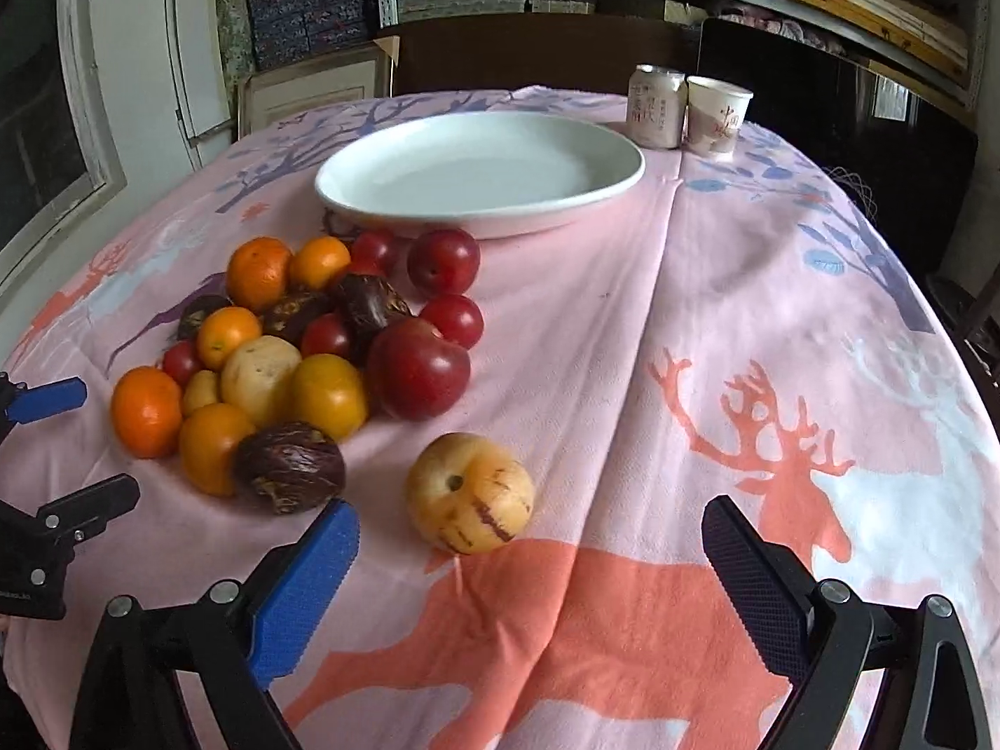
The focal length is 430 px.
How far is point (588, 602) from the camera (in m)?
0.123
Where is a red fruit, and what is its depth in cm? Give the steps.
Position in the image: (418, 375)
Edges: (373, 342), (456, 402)
Apparent span = √((456 − 373)² + (402 − 342)²) = 102 px
True span ≈ 3.9 cm
Distance from the camera = focal length × true span ÷ apparent span = 430 × 3.9 ÷ 102 = 16.4 cm
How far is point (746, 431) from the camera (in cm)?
16.6
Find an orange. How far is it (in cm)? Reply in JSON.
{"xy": [254, 274], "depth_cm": 20.0}
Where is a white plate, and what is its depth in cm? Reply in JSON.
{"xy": [484, 172], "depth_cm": 33.0}
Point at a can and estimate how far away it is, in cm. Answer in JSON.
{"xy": [655, 94], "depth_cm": 35.7}
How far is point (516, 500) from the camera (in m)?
0.121
